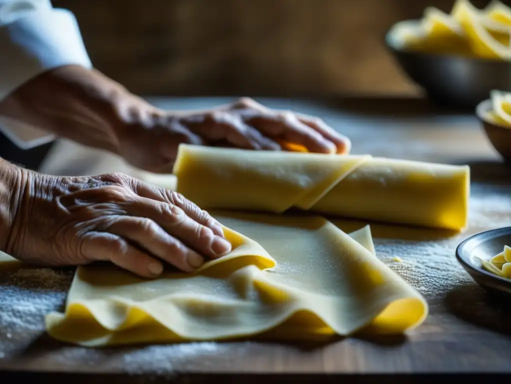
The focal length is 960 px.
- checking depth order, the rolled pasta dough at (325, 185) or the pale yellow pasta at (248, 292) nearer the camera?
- the pale yellow pasta
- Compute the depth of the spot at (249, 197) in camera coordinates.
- 0.804 m
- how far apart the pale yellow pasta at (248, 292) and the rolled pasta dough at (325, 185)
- 0.162 m
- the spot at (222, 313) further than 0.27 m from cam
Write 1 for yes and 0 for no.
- 1
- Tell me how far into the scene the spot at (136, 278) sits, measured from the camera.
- 0.689 m
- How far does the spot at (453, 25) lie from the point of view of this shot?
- 1.120 m
